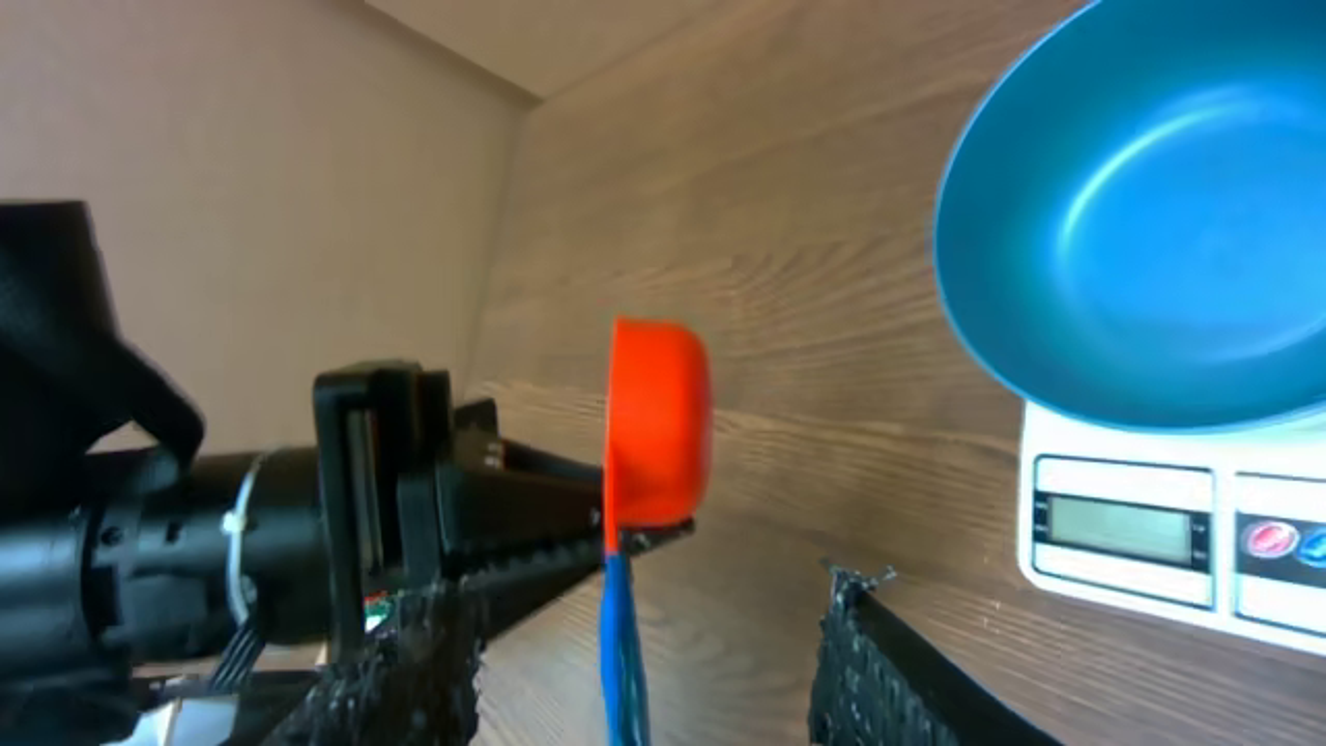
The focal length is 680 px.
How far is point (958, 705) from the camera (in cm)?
6.0
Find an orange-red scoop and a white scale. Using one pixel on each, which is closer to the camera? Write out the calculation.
Orange-red scoop: at (659, 405), depth ≈ 18.4 cm
White scale: at (1171, 521), depth ≈ 27.1 cm
Compare the depths: 18.4 < 27.1
Closer to the camera: orange-red scoop
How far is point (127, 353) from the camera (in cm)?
17.0
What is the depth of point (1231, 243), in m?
0.256
